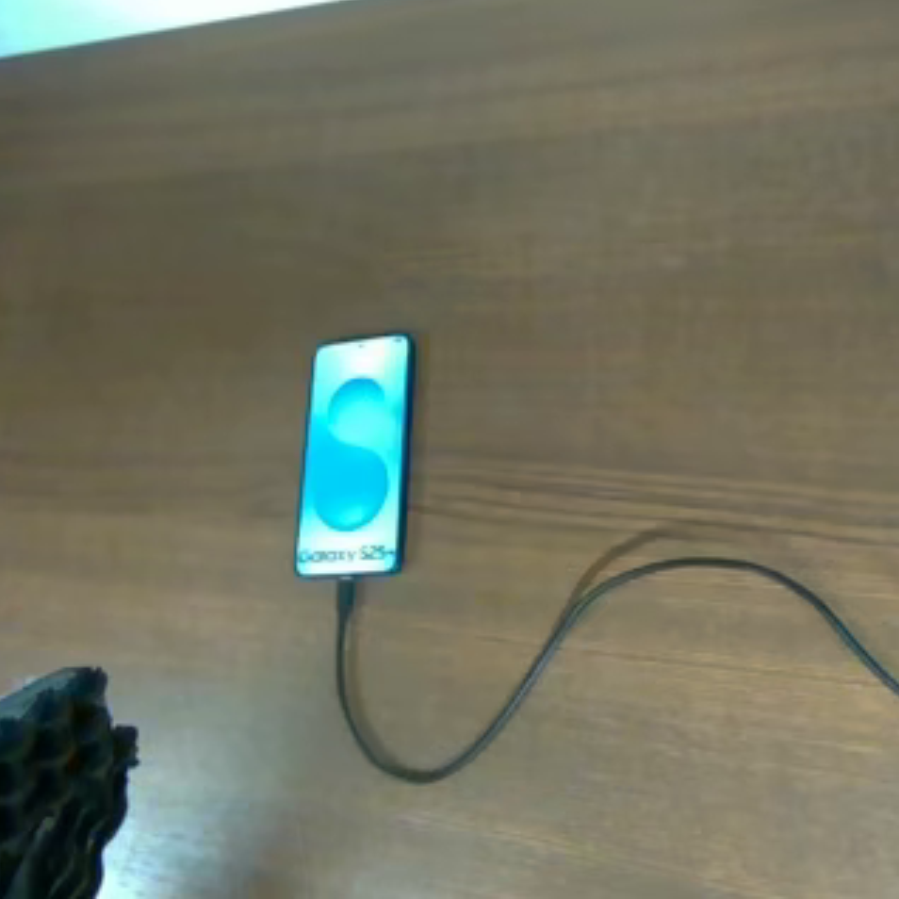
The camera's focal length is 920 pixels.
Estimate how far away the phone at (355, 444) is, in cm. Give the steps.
Real size ≈ 15.6 cm
Opposite edges: (348, 575), (362, 341)
Size in the image = √((362 - 348)² + (575 - 341)²) = 234 px
Distance from the camera = focal length · real size / size in the image = 920 · 15.6 / 234 = 61.3 cm
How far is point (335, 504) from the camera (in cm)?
58.8
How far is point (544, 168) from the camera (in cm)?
63.3
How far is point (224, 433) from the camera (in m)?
0.644
